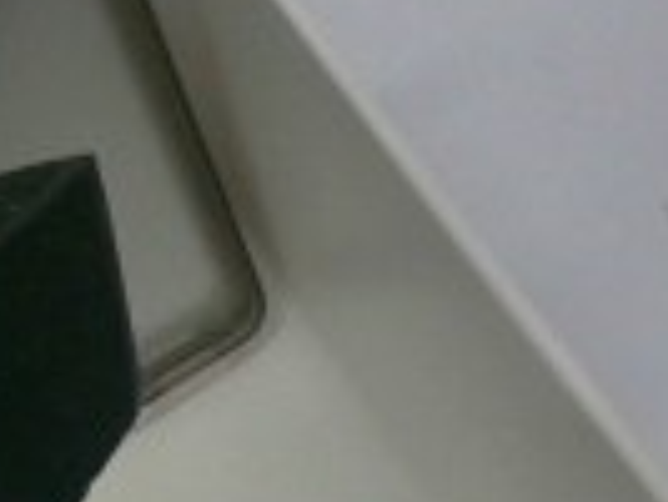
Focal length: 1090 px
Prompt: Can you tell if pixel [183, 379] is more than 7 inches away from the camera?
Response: Yes.

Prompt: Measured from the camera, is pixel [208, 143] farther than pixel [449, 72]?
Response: No.

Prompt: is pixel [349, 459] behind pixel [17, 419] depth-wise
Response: Yes.

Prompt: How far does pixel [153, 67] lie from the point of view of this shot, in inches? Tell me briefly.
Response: Roughly 8.7 inches from the viewpoint.

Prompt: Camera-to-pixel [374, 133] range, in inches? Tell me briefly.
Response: Maybe 6.5 inches.

